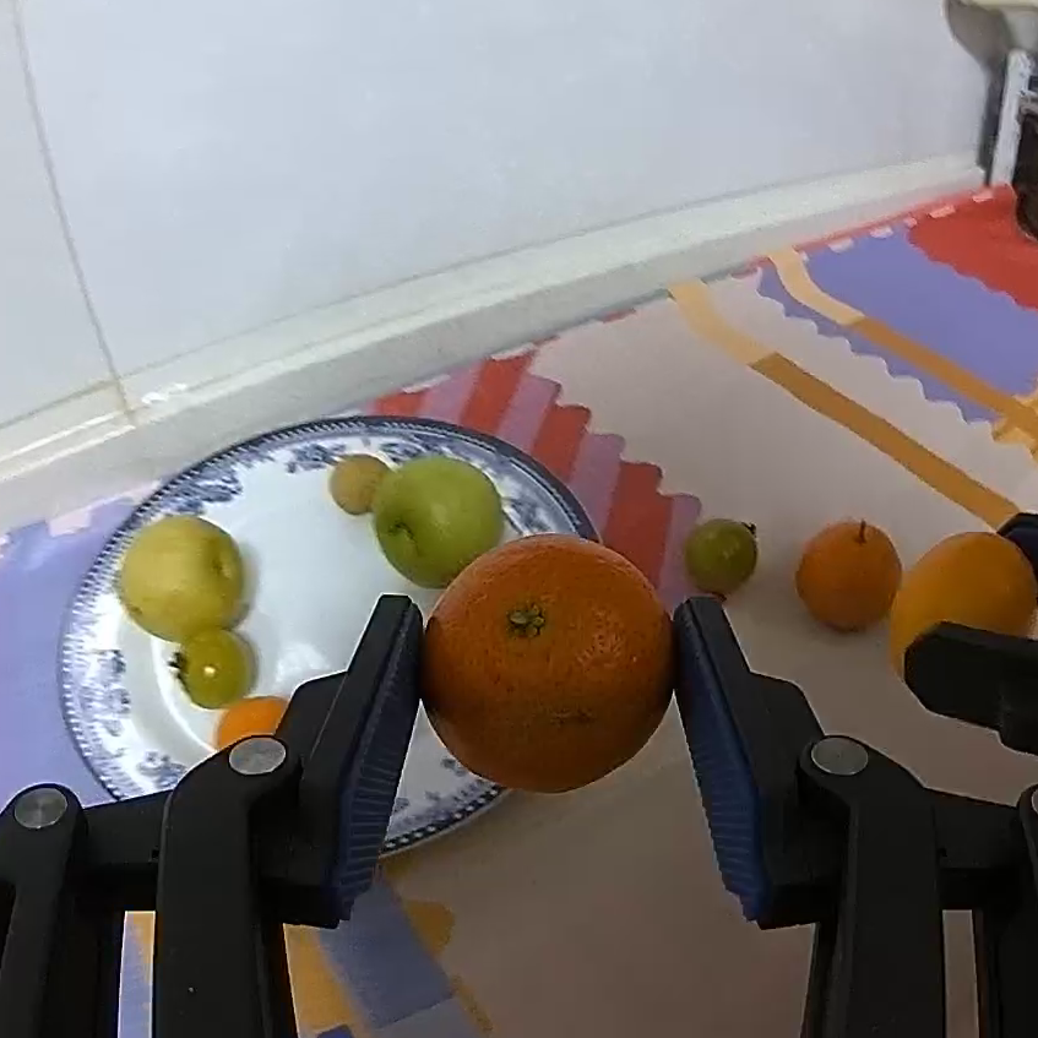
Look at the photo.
Q1. With pixel x increasing to the right, is the small green fruit at (722, 550)'s x-coordinate minus the image centre's x negative or positive?
A1. Positive

Q2. Reading the picture like a line of English text, which of the small green fruit at (722, 550) or the little green fruit at (435, 511) would you reach last?
A2. The small green fruit

Q3. If I tell someone to run a cable straight from the camera to one object, which needs more cable, the small orange fruit at (544, 672) or the small green fruit at (722, 550)?
A3. The small green fruit

